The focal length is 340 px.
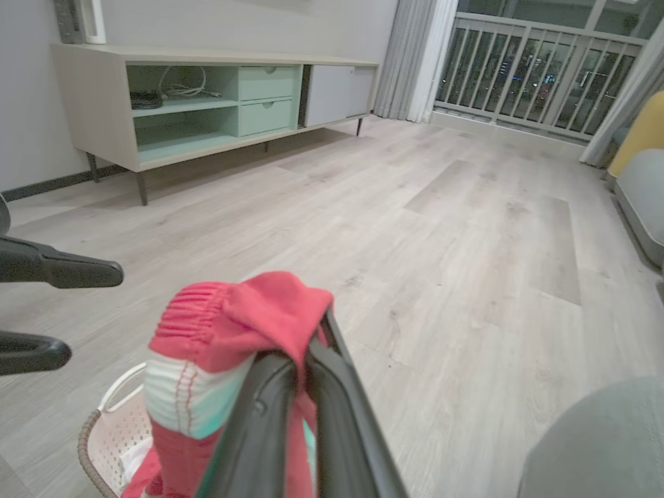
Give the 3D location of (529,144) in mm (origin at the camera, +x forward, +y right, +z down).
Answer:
(3600, 1951, -1038)

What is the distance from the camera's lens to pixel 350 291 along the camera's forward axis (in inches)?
41.50

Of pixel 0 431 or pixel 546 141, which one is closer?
pixel 0 431

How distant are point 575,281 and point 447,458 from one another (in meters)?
1.003

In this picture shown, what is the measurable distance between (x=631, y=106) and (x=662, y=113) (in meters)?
0.970

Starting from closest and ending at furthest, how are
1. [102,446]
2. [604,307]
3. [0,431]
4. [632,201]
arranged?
[102,446] < [0,431] < [604,307] < [632,201]

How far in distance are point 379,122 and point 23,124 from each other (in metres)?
3.036

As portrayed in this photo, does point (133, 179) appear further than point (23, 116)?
Yes

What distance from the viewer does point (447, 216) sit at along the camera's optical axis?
1713 millimetres

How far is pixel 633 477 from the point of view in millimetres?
338

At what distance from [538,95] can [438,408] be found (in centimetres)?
404.2

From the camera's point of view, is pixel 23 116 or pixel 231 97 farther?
pixel 231 97

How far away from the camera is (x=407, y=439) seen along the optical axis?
26.64 inches

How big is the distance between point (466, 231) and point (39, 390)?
154.8 cm

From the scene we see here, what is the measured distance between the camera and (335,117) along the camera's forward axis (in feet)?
7.806

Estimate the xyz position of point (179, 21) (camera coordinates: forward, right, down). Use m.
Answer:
(1.545, -0.714, -1.072)

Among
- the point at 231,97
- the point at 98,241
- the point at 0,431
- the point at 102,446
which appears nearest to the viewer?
the point at 102,446

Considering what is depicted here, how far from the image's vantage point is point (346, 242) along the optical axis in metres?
1.323

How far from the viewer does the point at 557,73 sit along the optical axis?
3.618m

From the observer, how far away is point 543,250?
153.6cm

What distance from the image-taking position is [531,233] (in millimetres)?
1684

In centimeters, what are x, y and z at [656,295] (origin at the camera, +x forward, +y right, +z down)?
(135.3, 119.7, 17.2)

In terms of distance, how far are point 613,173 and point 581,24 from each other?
1.892 meters
